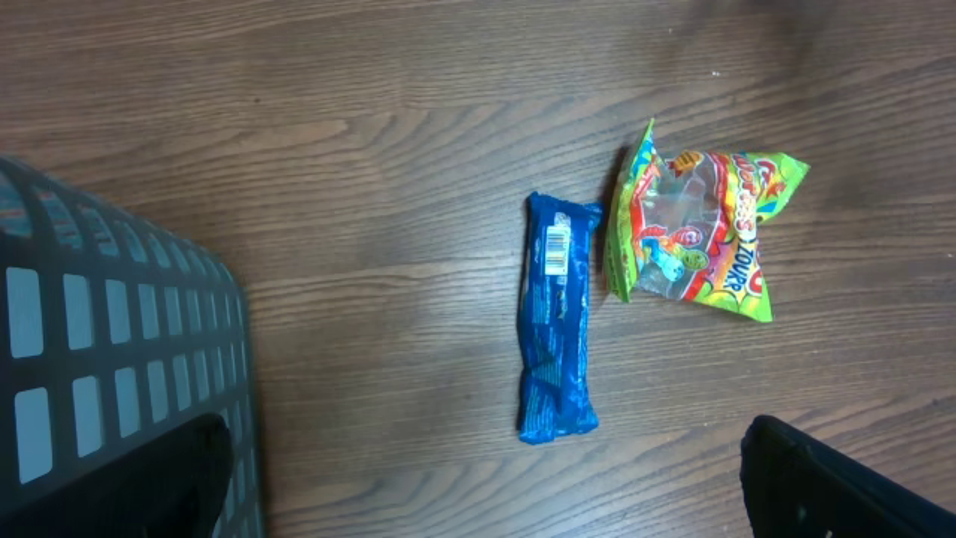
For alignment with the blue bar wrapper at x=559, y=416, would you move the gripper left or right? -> right
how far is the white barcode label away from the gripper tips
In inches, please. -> ~11.3in
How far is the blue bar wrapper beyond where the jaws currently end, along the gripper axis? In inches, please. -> ~8.3in
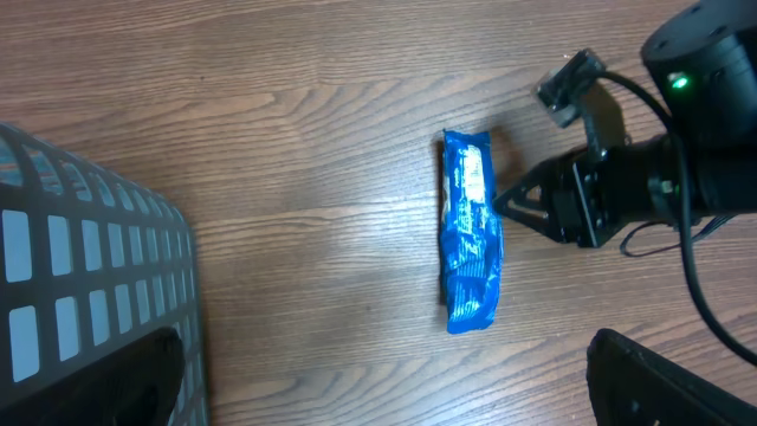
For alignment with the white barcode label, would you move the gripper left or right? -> right
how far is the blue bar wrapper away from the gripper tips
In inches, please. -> ~11.0in
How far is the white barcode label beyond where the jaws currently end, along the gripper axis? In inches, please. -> ~10.6in
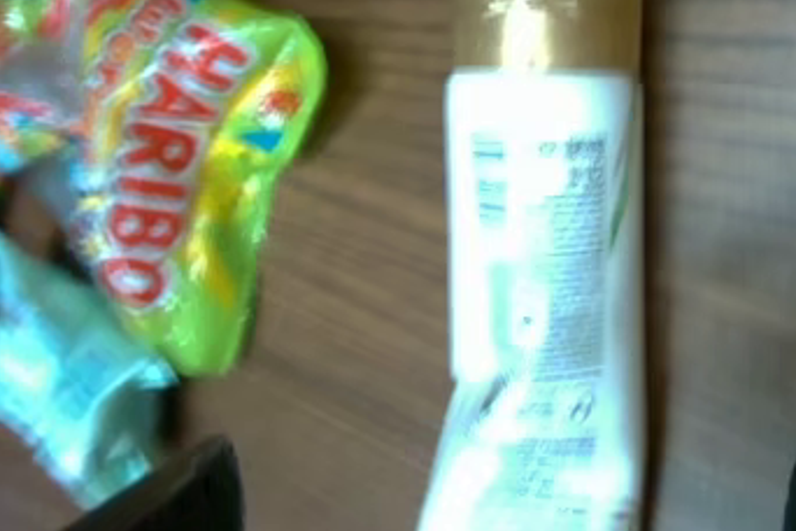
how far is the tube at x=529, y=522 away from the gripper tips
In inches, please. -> ~4.6in
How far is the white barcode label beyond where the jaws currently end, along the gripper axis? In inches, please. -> ~3.8in
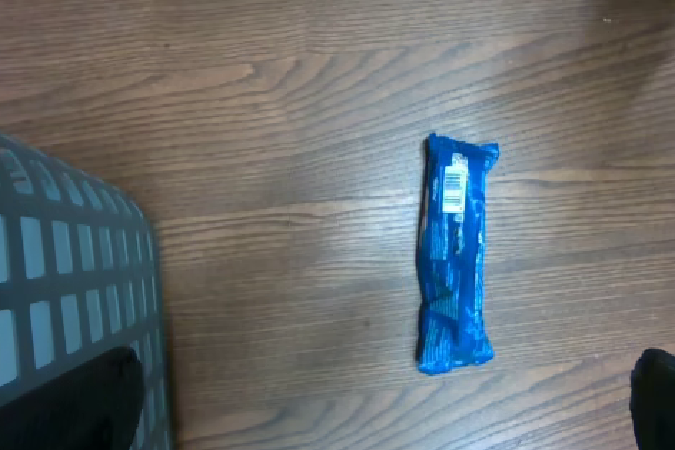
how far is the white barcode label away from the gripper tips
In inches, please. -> ~11.3in
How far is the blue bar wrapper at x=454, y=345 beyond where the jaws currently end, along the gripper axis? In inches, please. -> ~8.3in
